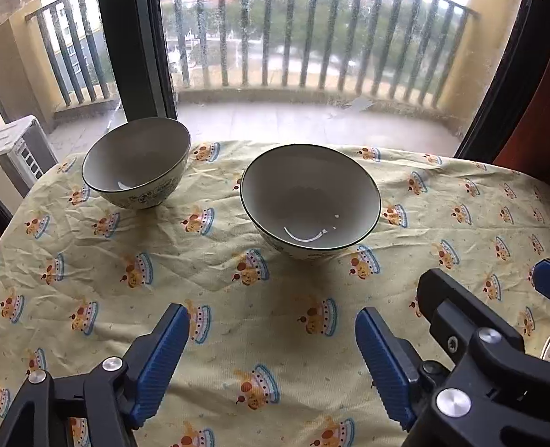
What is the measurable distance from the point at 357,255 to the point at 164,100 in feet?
1.53

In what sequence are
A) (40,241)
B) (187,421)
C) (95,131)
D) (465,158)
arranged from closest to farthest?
(187,421)
(40,241)
(465,158)
(95,131)

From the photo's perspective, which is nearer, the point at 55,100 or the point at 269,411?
the point at 269,411

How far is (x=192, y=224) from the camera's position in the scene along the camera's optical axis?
0.30m

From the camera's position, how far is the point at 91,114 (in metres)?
1.76

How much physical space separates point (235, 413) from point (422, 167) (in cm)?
40.0

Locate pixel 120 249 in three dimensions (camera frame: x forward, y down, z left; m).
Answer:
(0.275, 0.028, 0.169)

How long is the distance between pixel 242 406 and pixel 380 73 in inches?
23.25

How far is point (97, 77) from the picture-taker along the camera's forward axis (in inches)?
65.55

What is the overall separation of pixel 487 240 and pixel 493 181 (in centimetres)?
16.0

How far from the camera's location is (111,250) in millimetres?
272

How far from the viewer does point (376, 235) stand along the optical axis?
1.013 ft

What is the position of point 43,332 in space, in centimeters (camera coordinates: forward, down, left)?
(20.6, 11.2, 24.5)

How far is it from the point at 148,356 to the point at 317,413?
0.18 metres

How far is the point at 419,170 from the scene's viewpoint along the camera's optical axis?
378 millimetres

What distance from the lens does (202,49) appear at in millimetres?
444

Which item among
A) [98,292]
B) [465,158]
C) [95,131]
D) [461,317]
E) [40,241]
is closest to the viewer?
[461,317]

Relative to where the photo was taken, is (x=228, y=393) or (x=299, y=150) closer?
(x=228, y=393)

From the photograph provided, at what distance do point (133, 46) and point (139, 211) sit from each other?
0.29 m

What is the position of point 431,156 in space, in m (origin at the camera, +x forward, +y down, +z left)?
(0.405, -0.112, -0.257)

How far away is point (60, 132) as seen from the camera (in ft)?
5.46

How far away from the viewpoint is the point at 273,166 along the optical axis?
0.914ft

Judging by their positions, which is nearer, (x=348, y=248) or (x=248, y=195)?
(x=248, y=195)
